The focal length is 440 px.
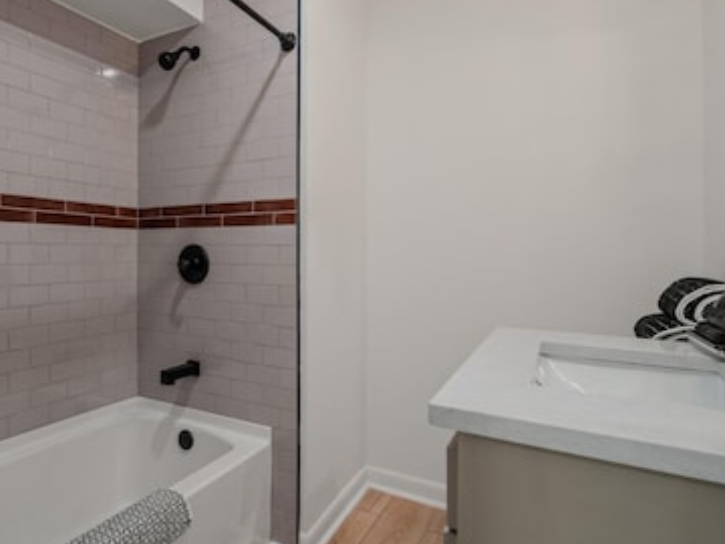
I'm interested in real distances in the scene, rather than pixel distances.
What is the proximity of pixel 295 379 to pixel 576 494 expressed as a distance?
112 cm

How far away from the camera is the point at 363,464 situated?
2.20 metres

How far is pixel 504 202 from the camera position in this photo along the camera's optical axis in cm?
197

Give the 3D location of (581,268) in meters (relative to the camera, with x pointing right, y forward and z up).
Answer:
(0.80, 1.91, 0.02)

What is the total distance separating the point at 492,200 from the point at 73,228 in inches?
69.0

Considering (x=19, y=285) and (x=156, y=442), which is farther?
(x=156, y=442)

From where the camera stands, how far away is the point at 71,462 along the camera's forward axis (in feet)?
5.19

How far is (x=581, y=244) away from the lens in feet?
6.24

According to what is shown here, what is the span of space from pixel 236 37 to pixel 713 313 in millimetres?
1722

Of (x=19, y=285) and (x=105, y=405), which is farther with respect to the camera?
(x=105, y=405)

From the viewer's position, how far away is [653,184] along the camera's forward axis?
1814 mm

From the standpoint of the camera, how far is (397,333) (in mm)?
2143

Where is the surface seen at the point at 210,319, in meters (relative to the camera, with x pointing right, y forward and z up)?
(-0.66, 1.79, -0.20)

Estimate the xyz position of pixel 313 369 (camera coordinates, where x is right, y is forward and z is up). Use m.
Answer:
(-0.21, 1.70, -0.37)

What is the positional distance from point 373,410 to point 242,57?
5.53 feet

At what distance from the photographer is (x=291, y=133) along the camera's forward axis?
1.63m

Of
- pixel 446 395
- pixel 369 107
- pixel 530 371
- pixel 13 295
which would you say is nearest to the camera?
pixel 446 395

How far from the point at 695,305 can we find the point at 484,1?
142 centimetres

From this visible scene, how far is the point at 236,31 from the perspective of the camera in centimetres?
168

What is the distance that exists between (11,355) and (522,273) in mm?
2008

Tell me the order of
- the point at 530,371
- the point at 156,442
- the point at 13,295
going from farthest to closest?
the point at 156,442 > the point at 13,295 > the point at 530,371

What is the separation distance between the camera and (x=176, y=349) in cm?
187

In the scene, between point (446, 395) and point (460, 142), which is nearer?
point (446, 395)
